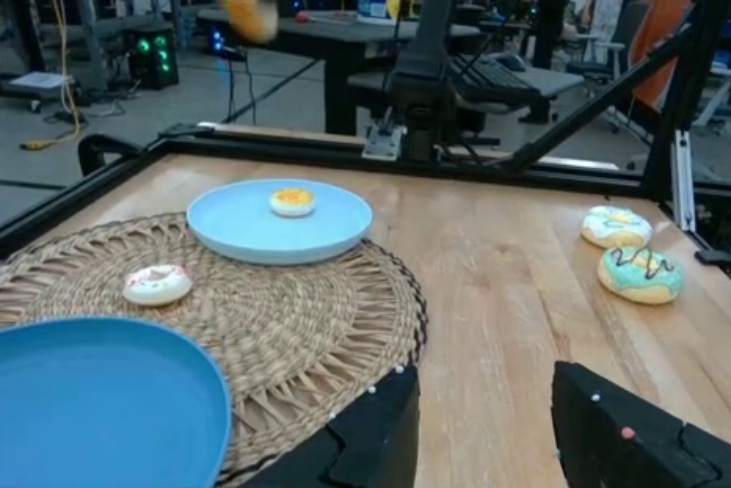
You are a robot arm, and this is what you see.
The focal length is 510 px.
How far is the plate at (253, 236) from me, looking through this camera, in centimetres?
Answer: Roughly 51.2 cm from the viewpoint.
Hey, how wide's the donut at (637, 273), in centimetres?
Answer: Something like 7.7 cm.
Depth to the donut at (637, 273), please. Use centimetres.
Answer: That's 48.8 cm.
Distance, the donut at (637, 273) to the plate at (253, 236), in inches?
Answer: They're about 15.0 in apart.
